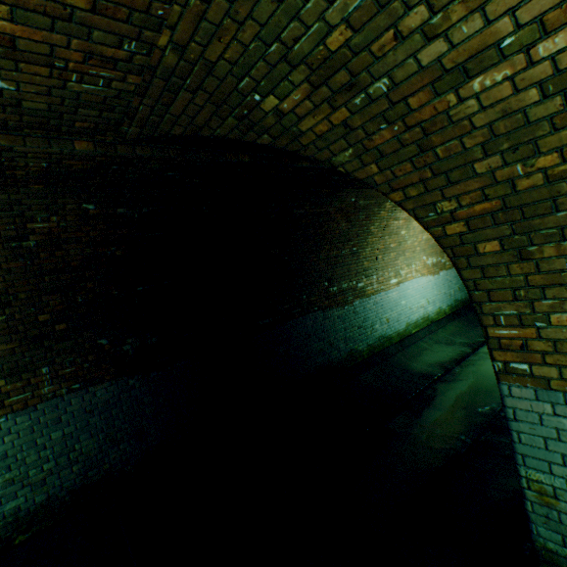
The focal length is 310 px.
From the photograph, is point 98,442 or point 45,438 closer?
point 45,438

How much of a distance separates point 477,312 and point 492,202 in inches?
33.5

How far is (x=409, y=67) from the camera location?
67.6 inches

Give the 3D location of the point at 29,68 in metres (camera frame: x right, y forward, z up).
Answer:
(-1.42, 1.71, 1.21)

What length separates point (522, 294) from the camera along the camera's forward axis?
2196mm

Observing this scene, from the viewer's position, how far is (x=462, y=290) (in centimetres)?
1276

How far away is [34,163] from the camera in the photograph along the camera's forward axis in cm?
250

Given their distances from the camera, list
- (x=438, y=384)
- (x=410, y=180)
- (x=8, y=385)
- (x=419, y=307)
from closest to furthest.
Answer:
(x=410, y=180) → (x=8, y=385) → (x=438, y=384) → (x=419, y=307)

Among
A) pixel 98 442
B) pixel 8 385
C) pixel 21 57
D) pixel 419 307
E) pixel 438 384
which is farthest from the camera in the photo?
pixel 419 307

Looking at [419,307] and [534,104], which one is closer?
[534,104]

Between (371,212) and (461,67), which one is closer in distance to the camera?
(461,67)

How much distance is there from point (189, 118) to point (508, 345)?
2.93m

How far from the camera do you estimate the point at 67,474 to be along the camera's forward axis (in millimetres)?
4335

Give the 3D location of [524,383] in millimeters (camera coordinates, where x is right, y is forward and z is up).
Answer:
(1746, 2331, -724)

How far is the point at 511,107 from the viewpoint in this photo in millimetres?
1693

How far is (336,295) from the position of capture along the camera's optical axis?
26.6 ft

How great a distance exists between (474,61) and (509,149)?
54cm

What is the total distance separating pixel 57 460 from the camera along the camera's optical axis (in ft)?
14.0

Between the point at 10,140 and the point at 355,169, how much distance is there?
255 centimetres

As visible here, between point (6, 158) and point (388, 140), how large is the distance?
9.31 ft

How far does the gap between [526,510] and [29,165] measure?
4829 millimetres

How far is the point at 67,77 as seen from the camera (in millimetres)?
1841

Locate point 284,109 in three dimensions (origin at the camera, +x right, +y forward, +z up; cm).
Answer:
(1, 217, 121)
